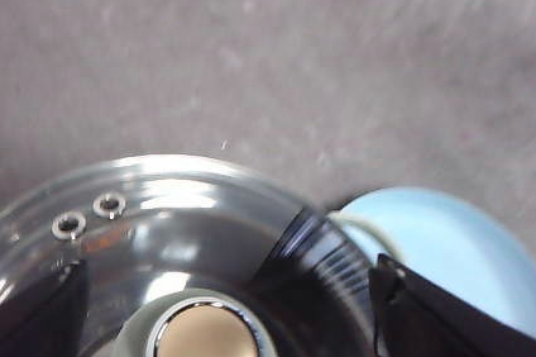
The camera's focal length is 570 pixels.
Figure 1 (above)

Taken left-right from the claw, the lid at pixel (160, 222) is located 4.0 centimeters left.
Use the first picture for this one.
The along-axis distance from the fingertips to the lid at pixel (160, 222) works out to 17.4 centimeters.
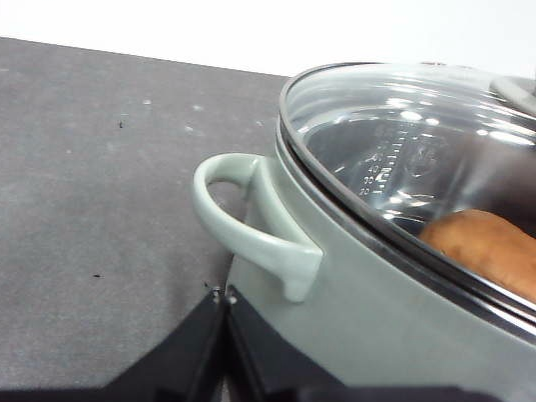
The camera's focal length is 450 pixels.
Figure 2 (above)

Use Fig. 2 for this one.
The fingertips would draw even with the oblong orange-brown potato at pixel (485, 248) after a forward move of 11.1 centimeters.
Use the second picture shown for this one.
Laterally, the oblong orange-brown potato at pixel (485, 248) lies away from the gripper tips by 14.3 centimeters right.
